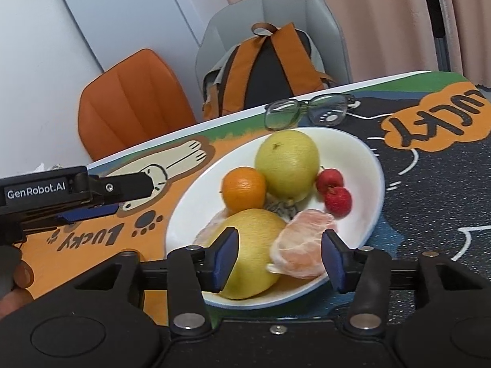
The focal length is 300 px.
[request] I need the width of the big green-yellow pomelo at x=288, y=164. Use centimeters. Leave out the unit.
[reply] 5.9
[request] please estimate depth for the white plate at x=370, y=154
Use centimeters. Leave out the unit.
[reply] 24.9
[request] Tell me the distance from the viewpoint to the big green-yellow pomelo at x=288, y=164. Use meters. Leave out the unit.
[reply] 0.258
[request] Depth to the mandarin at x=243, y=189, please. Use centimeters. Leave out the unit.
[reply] 23.8
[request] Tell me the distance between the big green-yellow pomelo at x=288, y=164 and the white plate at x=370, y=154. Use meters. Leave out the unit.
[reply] 0.072
